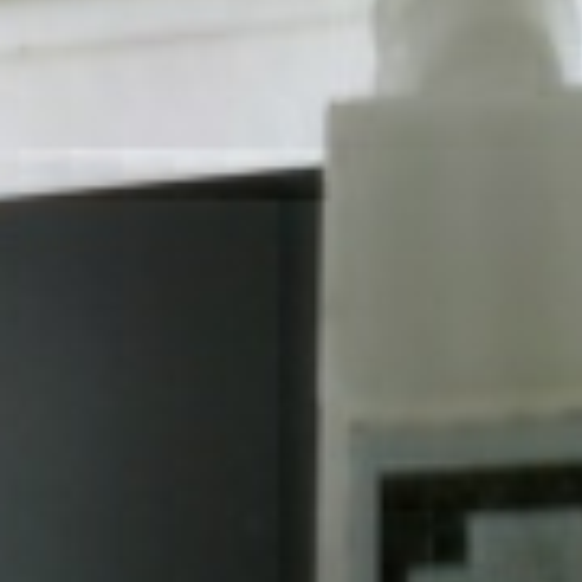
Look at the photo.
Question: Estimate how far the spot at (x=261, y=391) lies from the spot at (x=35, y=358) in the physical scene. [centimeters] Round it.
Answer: 6

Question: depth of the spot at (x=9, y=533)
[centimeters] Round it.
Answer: 31

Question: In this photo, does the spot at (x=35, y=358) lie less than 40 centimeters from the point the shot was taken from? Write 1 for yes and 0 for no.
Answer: 1

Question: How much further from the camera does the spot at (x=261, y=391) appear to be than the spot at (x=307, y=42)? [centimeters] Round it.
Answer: 10

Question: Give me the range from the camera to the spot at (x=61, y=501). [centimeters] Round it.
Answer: 30

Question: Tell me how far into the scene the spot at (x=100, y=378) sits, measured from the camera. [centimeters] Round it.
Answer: 27

